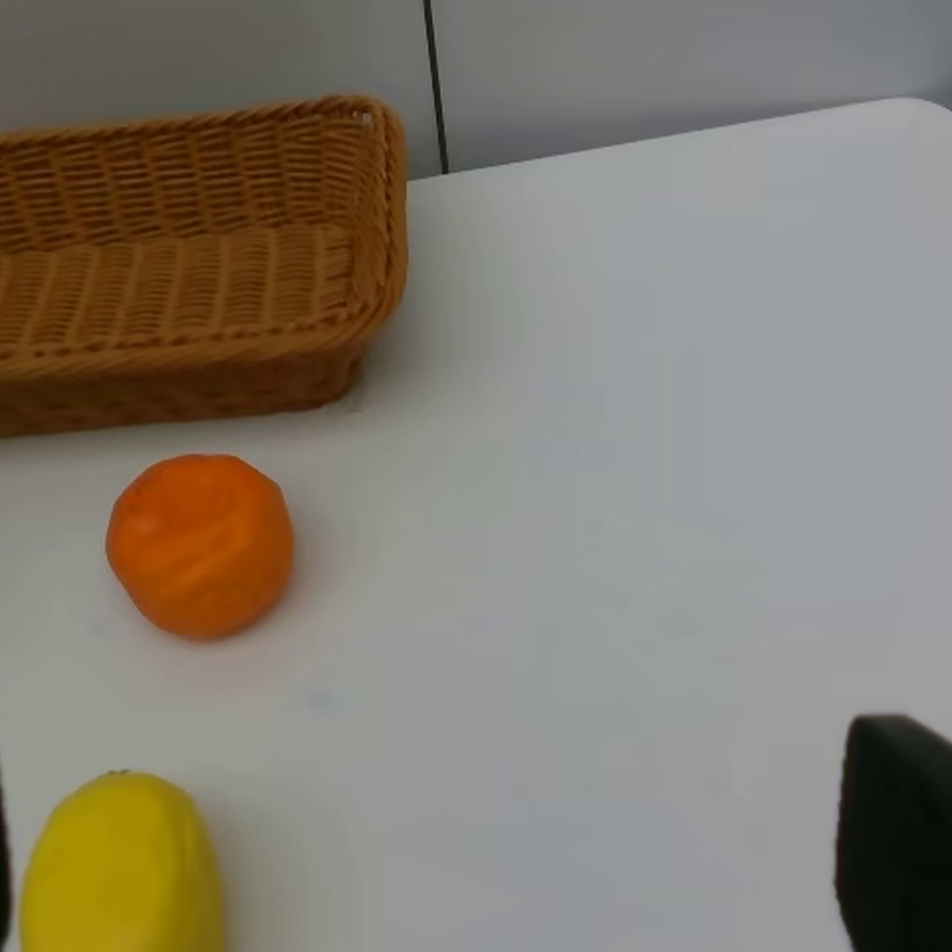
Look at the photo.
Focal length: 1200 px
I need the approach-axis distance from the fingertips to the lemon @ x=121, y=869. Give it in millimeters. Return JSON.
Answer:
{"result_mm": 182}
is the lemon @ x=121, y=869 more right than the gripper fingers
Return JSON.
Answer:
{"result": false}
